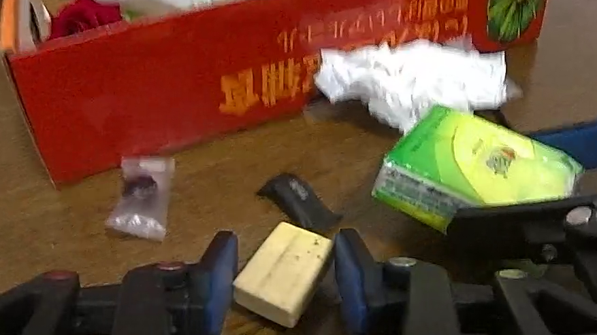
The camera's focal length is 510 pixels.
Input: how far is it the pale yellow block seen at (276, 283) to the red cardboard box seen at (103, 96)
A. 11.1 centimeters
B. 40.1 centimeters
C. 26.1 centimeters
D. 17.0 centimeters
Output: A
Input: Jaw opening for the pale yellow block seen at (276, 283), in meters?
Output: 0.023 meters
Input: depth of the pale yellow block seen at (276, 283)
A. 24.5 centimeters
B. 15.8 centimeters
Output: B
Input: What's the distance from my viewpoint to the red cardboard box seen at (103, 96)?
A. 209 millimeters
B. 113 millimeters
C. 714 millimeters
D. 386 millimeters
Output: A
